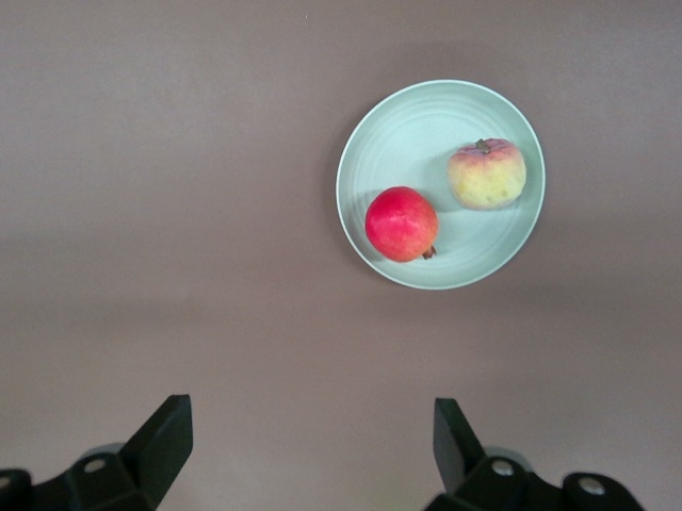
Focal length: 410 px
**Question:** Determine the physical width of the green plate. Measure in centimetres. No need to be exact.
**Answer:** 23 cm

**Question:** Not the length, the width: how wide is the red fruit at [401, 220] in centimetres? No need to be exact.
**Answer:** 7 cm

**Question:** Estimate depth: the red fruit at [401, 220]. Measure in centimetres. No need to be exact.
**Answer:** 41 cm

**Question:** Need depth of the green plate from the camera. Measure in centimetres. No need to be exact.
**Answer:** 46 cm

